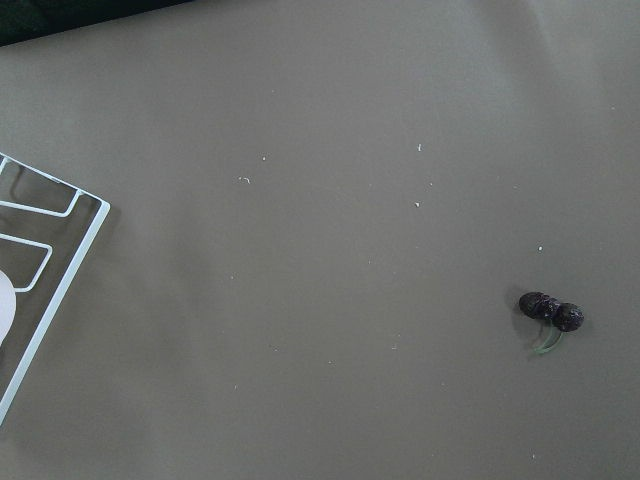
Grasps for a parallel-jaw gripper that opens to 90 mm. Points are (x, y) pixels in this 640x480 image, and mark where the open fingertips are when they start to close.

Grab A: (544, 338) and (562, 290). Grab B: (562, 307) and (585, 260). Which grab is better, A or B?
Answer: A

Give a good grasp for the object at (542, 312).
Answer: [[538, 336], [555, 288]]

